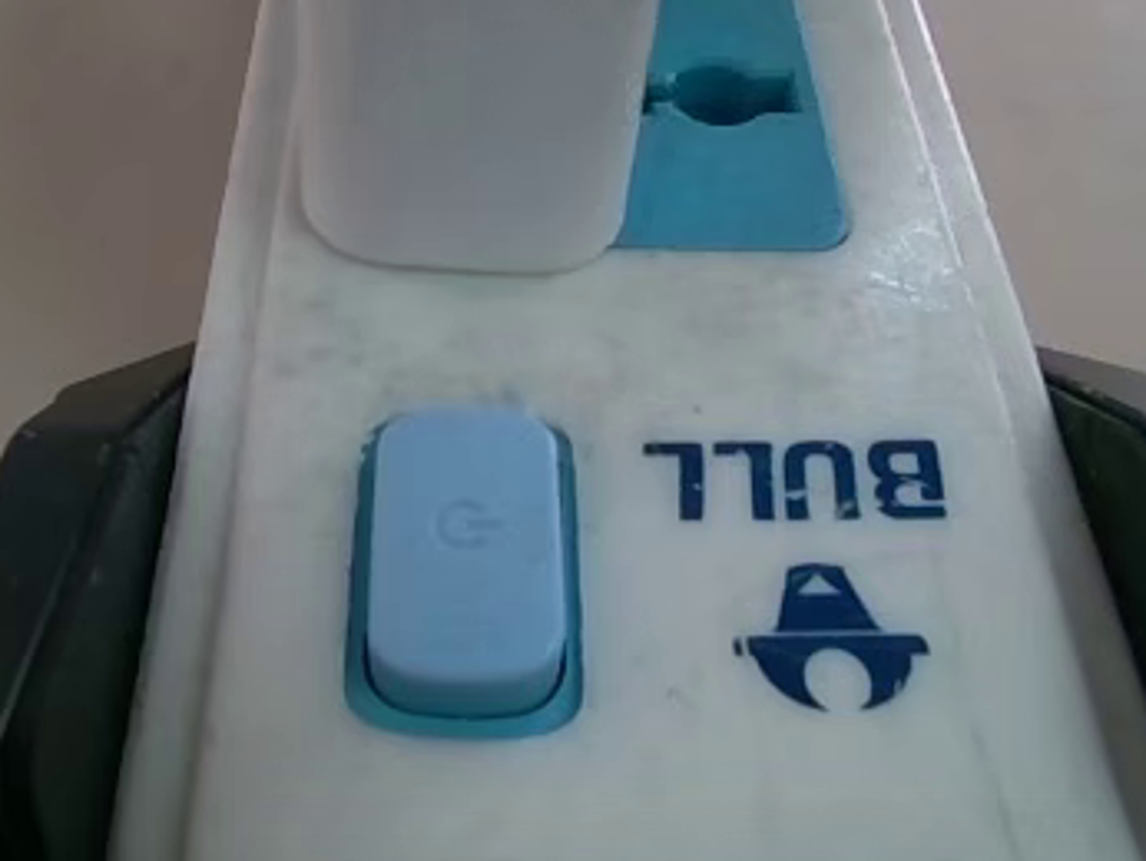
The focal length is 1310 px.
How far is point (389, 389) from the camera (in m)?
0.089
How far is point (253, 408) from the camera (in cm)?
8.7
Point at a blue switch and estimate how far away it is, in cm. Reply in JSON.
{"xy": [462, 617], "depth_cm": 7.4}
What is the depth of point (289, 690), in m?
0.074
